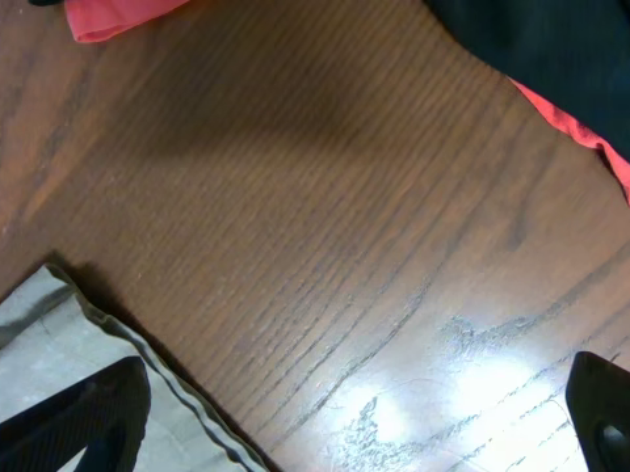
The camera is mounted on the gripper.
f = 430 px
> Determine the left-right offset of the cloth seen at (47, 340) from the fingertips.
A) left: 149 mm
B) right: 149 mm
A
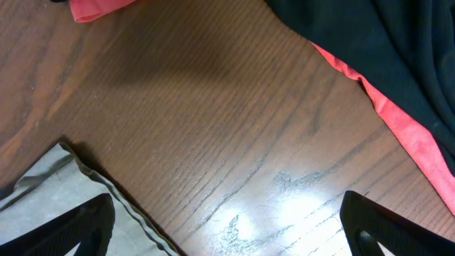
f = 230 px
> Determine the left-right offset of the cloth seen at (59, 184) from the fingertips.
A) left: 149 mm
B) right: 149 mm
A
